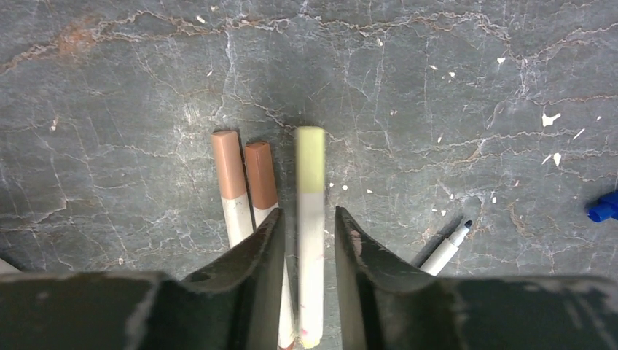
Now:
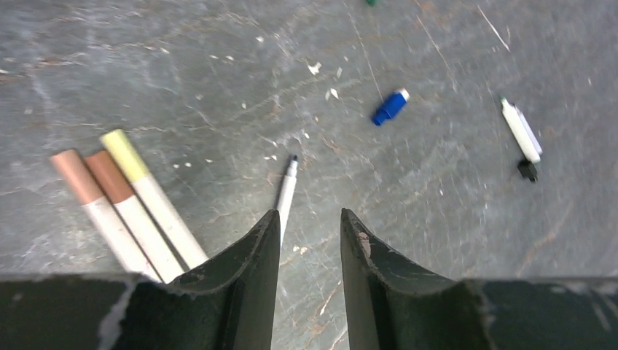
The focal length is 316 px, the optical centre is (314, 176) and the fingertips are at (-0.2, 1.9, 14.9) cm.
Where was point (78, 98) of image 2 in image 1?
[263, 74]
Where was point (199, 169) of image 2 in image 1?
[354, 197]
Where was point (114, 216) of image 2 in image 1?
[248, 220]
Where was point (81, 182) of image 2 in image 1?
[231, 172]
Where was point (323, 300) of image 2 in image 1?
out of view
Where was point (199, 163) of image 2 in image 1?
[357, 189]
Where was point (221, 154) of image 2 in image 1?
[386, 189]
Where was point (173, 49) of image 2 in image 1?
[389, 43]
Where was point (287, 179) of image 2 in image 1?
[448, 244]
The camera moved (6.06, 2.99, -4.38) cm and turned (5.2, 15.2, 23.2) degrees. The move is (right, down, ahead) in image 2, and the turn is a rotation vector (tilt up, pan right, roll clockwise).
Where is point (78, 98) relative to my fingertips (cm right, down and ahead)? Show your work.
Match in image 1: (263, 74)
Lens distortion: small
With the camera's turn undone = (263, 74) rotated by (-5.2, -15.2, -23.2) degrees = (141, 144)
Shift in x = 141 - 78 = 63 px
Pixels from centre = 141 - 314 = -173 px
Depth = (focal length × move right - pixels from centre × move ahead) / shift = (316 × 6.06 - (-173) × (-4.38)) / 63 = (1914.96 - 757.74) / 63 = 1157.22 / 63 = 18.4 cm
Right of the camera = (x - centre x) × depth / focal length = (78 - 314) × 18.4 / 316 = -13.7 cm
Down from the camera = (y - centre y) × depth / focal length = (98 - 176) × 18.4 / 316 = -4.5 cm
Offset = (right, down, depth) - fingertips = (-13.7, -4.5, 18.4) - (-0.2, 1.9, 14.9) = (-13.5, -6.4, 3.5) cm
Would closing now pinch that exact spot? no
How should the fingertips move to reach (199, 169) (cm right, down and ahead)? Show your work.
Match in image 1: (354, 197)
Lens distortion: small
With the camera's turn undone = (354, 197) rotated by (-5.2, -15.2, -23.2) degrees = (283, 225)
Shift in x = 283 - 199 = 84 px
Pixels from centre = 283 - 314 = -31 px
Depth = (focal length × move right - pixels from centre × move ahead) / shift = (316 × 6.06 - (-31) × (-4.38)) / 84 = (1914.96 - 135.78) / 84 = 1779.18 / 84 = 21.2 cm
Right of the camera = (x - centre x) × depth / focal length = (199 - 314) × 21.2 / 316 = -7.7 cm
Down from the camera = (y - centre y) × depth / focal length = (169 - 176) × 21.2 / 316 = -0.5 cm
Offset = (right, down, depth) - fingertips = (-7.7, -0.5, 21.2) - (-0.2, 1.9, 14.9) = (-7.5, -2.4, 6.3) cm
Would closing now pinch that exact spot? no
